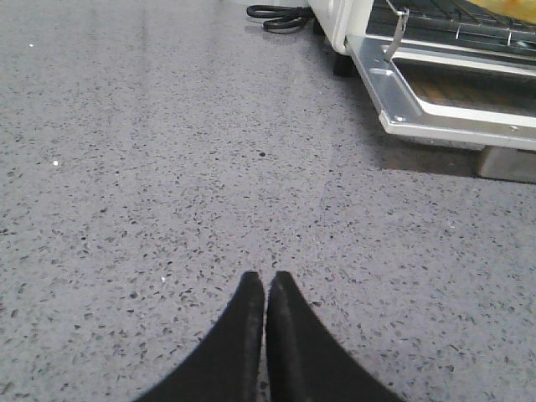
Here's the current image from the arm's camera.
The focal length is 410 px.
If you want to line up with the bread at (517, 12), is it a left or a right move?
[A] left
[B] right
B
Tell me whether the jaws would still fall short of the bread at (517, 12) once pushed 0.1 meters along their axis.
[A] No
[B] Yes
B
